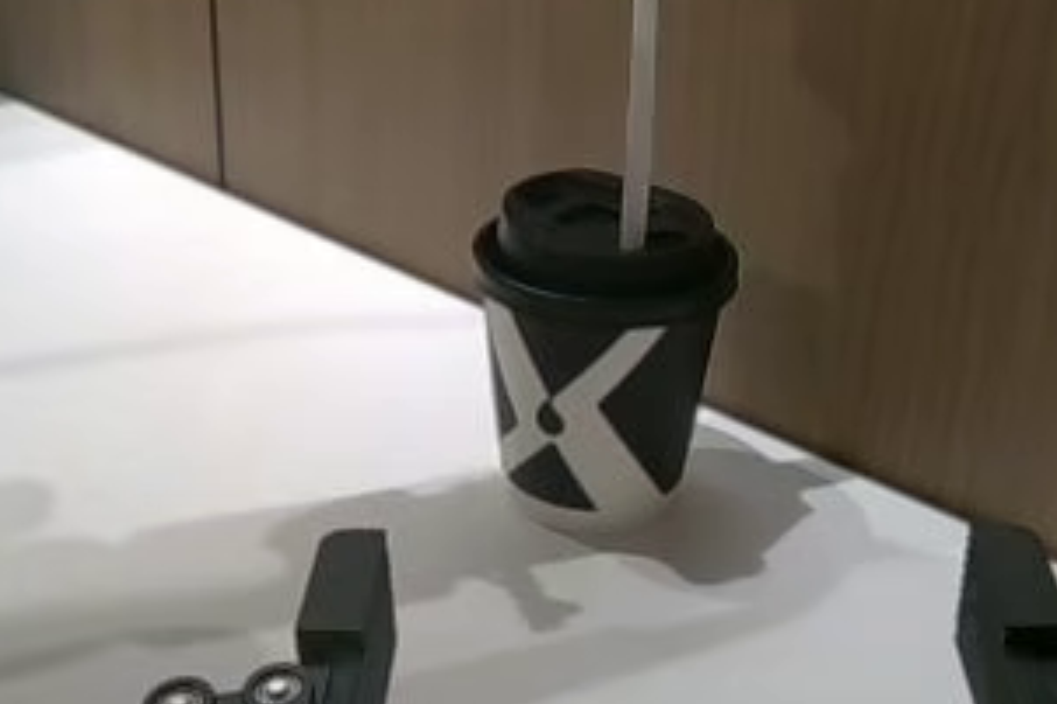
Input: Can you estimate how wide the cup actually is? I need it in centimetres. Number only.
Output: 7
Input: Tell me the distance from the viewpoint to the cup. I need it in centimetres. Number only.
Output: 43
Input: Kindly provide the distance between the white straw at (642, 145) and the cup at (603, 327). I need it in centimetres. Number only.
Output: 6
